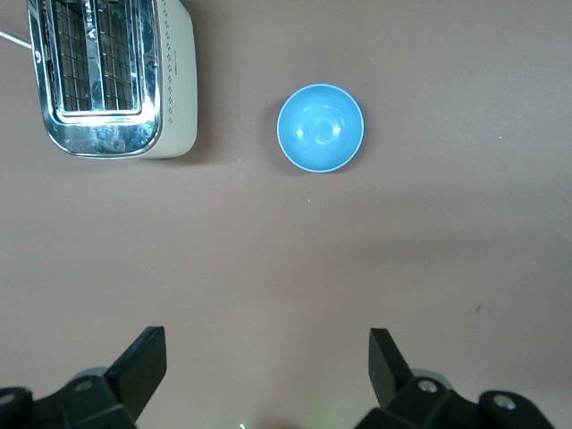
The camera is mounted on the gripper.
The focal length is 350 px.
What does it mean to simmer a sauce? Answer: Cook it gently just below boiling
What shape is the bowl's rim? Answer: Round
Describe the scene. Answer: A white and chrome toaster sits at the top left of a plain greyish-beige surface, with a small blue bowl to its right. Two black gripper fingers reach in from the bottom edge. The rest of the surface is mostly empty.
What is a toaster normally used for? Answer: It is used for browning slices of bread with heat.
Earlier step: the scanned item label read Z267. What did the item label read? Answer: Z267
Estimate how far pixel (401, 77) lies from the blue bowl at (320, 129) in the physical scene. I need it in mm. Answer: 160 mm
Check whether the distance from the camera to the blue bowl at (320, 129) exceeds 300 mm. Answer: yes
